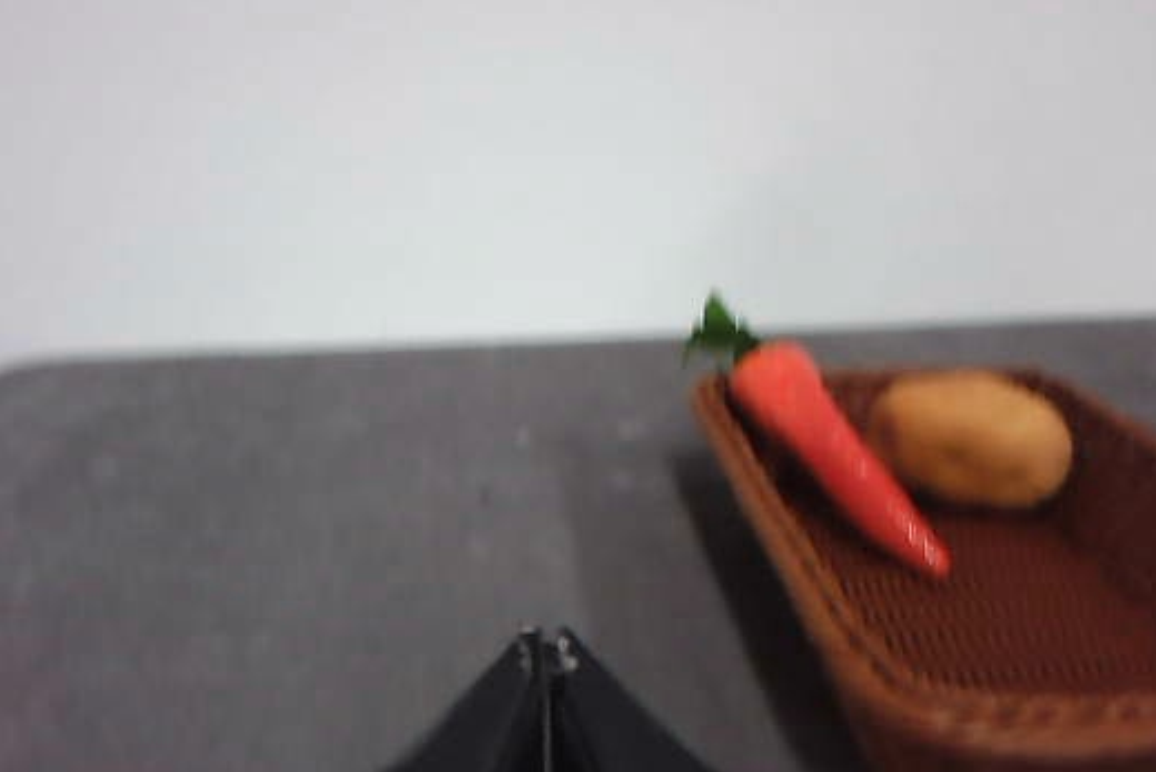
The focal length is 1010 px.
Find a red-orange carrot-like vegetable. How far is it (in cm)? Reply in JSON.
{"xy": [841, 446], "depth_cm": 44.7}
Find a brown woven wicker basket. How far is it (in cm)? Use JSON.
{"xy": [977, 659], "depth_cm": 37.3}
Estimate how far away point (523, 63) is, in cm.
67.6
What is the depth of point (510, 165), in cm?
70.4
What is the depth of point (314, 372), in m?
0.692
